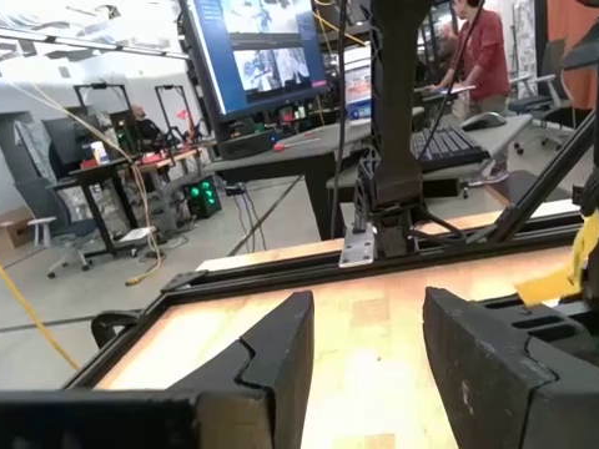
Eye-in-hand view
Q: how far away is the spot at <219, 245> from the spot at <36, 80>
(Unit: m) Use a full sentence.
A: Between the spot at <36, 80> and the spot at <219, 245>, the distance is 3.50 m.
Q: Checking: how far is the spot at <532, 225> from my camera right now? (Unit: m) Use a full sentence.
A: The depth of the spot at <532, 225> is 0.56 m.
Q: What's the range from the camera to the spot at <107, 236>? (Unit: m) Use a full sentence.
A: From the viewpoint of this photo, the spot at <107, 236> is 4.54 m away.
